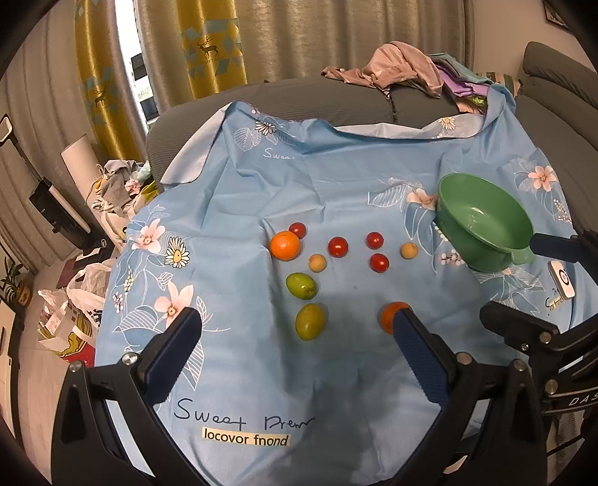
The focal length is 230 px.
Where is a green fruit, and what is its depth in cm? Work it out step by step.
Pixel: (310, 321)
Endpoints: (297, 334), (323, 308)
Apparent size = √((323 − 297)² + (334 − 308)²) = 37 px
Physical size ≈ 4.3 cm
Distance from the camera = focal length × physical size ÷ apparent size = 230 × 4.3 ÷ 37 = 26.7 cm
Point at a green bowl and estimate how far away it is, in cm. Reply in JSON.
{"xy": [480, 218], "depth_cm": 35.9}
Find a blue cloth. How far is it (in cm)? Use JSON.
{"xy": [350, 407], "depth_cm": 19.0}
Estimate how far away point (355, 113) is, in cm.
57.4
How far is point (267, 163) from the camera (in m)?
0.564
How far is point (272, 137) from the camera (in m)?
0.572
